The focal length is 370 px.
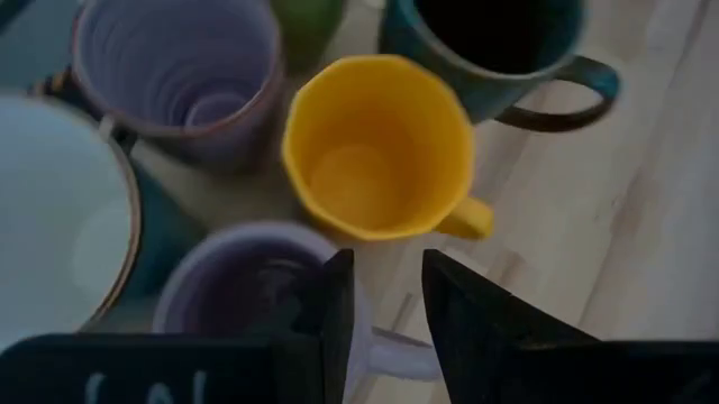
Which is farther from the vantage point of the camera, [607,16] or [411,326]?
[607,16]

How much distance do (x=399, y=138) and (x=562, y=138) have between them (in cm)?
20.7

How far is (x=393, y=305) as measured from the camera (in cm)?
28.9

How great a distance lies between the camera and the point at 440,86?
6.76 inches

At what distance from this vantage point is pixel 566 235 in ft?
1.069

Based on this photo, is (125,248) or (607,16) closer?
(125,248)

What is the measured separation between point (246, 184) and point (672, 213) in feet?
1.304

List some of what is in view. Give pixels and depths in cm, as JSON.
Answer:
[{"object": "white mug", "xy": [56, 225], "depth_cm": 11.5}]

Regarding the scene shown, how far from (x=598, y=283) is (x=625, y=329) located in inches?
1.81

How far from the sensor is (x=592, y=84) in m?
0.184

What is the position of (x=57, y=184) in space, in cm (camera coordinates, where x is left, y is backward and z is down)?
(9.9, -11.7, -0.7)

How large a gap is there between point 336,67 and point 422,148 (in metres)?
0.070

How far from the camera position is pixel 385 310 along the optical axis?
28.8 cm

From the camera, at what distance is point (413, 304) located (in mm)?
292

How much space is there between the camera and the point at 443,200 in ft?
0.568

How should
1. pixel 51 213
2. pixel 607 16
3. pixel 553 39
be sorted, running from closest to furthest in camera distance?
pixel 51 213, pixel 553 39, pixel 607 16

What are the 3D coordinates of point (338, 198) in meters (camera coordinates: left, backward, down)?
(0.016, -0.251, -0.005)

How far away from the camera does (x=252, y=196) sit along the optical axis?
0.286m
